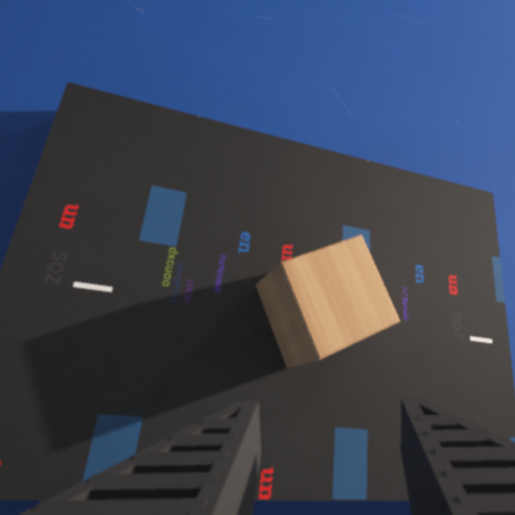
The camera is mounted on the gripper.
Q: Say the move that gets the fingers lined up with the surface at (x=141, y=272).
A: 0.073m to the left / 0.005m up.
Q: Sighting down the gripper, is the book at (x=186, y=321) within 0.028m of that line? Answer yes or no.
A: No.
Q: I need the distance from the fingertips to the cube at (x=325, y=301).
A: Roughly 0.072m.
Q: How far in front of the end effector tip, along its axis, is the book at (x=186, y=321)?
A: Roughly 0.085m.
